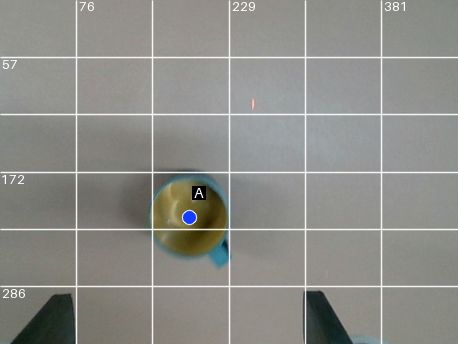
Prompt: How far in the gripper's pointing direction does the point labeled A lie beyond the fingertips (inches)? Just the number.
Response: 11.8

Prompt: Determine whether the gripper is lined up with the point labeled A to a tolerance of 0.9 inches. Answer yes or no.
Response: No.

